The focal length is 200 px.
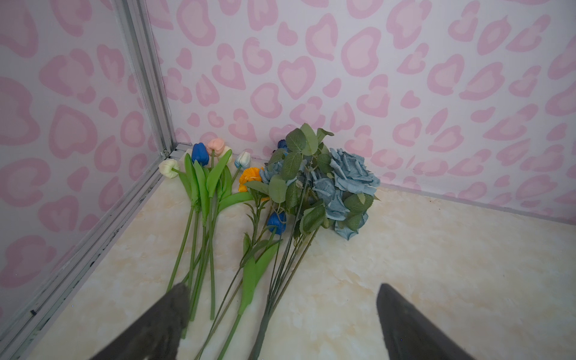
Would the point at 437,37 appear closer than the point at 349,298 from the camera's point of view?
No

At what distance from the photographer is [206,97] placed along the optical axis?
0.447 metres

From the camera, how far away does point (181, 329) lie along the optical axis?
0.291ft

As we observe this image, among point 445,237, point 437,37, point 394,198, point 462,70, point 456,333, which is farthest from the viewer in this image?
point 394,198

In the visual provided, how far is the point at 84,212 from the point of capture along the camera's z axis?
1.136ft

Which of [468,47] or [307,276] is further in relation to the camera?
[468,47]

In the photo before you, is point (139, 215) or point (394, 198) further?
point (394, 198)

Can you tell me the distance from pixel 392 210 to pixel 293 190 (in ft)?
0.851

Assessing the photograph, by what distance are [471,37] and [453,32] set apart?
0.031 metres

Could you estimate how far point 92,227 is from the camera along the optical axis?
36.6 centimetres

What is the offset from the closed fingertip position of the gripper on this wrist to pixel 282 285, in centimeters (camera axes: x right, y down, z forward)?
(0.4, 9.7, 20.8)

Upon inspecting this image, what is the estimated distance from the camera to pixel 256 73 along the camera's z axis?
1.318ft

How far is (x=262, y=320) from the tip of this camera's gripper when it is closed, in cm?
21.5

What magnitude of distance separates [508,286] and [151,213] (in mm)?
640

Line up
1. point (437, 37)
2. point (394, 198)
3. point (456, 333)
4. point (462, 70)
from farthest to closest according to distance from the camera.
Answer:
point (394, 198)
point (462, 70)
point (437, 37)
point (456, 333)

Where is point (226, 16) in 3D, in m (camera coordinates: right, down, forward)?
(-0.093, -0.266, 0.351)

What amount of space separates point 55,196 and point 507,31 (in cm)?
73.6

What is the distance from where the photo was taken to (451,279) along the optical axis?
1.135 feet

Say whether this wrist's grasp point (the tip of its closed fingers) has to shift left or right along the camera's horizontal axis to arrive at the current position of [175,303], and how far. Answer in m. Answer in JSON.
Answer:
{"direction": "left", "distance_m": 0.043}

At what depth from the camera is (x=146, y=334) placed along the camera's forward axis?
6.7cm

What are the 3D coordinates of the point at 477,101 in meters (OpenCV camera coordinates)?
(0.379, -0.140, 0.385)

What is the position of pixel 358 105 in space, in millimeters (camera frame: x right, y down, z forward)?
(161, -144, 416)

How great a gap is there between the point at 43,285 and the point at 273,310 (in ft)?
1.112

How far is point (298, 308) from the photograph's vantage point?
283 mm

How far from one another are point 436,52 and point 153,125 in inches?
22.81

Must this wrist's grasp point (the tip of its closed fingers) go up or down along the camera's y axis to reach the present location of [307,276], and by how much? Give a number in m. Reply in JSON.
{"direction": "down", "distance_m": 0.091}

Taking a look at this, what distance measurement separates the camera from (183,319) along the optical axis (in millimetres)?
90
